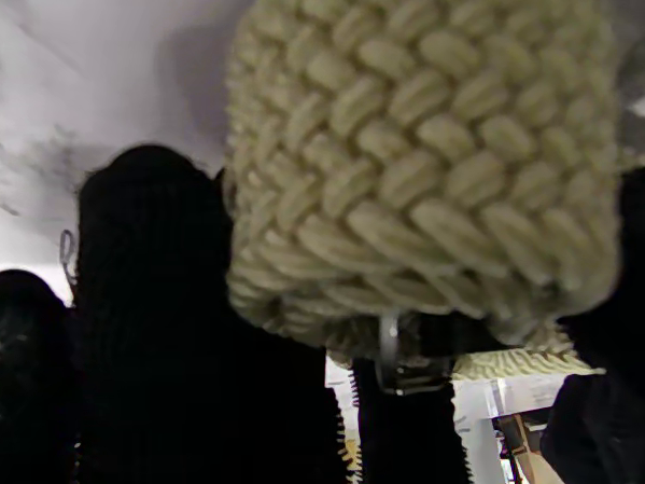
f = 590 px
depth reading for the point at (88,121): 0.083 m
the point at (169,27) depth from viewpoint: 0.070 m
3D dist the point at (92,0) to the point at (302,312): 0.041 m
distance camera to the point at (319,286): 0.060 m
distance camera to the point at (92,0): 0.064 m
